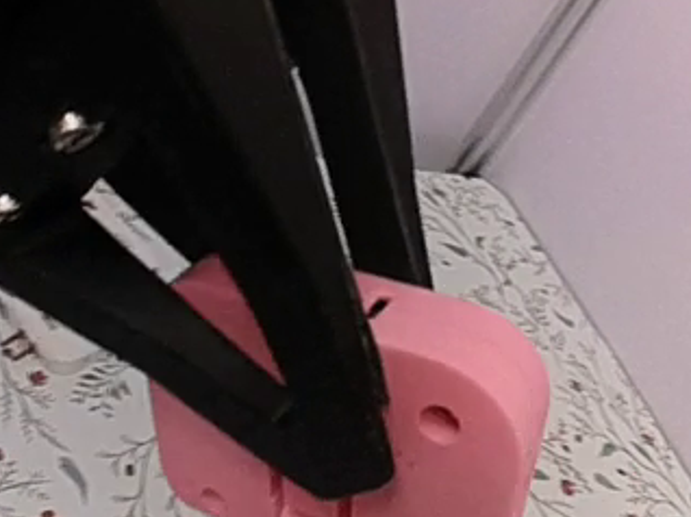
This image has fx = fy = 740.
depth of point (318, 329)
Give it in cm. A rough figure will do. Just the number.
9
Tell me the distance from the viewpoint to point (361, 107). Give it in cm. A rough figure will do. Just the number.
10
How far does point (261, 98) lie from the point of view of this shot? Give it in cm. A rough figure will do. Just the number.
8
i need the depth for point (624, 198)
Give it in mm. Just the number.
730
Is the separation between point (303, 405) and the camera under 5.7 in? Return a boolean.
true
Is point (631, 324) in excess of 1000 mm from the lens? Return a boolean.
false
